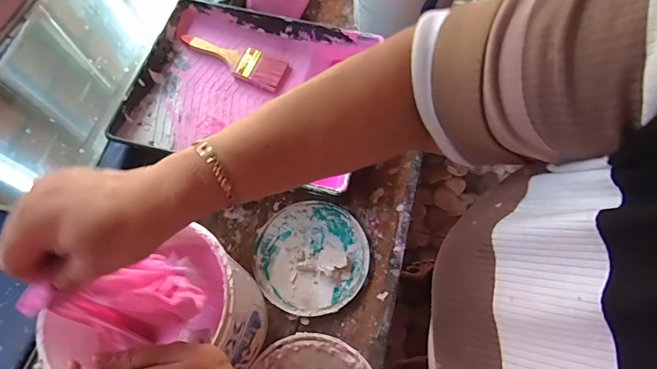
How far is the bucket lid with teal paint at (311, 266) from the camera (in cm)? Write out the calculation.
Opposite edges: (311, 200), (311, 317)
Actual span parallel to the image plane ≈ 16.2 cm
Span in the image = 317 − 200 = 117 px
Focal length ≈ 390 px
Distance = focal length × actual span / span in the image = 390 × 16.2 / 117 = 54.0 cm
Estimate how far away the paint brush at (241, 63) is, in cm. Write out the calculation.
Opposite edges: (180, 37), (282, 79)
Actual span parallel to the image plane ≈ 17.8 cm
Span in the image = √((282 − 180)² + (79 − 37)²) = 110 px
Distance = focal length × actual span / span in the image = 390 × 17.8 / 110 = 63.1 cm
